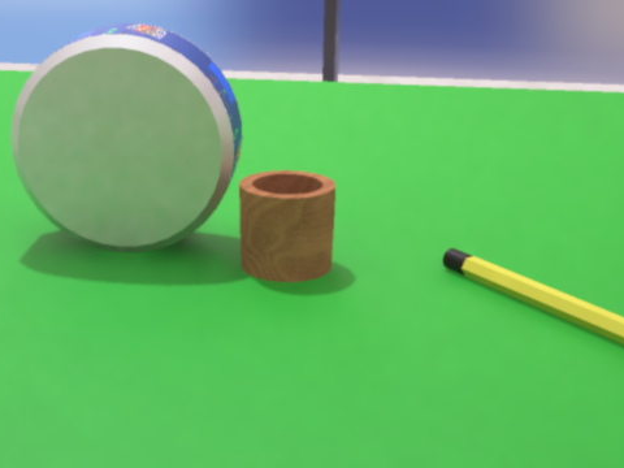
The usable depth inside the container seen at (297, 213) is 1.0 inches.
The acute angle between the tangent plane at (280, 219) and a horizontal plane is 89 degrees.
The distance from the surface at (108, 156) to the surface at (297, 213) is 3.0 inches.
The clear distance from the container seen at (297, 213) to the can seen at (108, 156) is 0.2 inches.
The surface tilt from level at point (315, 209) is 89 degrees.
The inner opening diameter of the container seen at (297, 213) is 1.0 inches.
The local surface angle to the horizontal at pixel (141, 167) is 90 degrees.
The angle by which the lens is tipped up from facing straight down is 71 degrees.
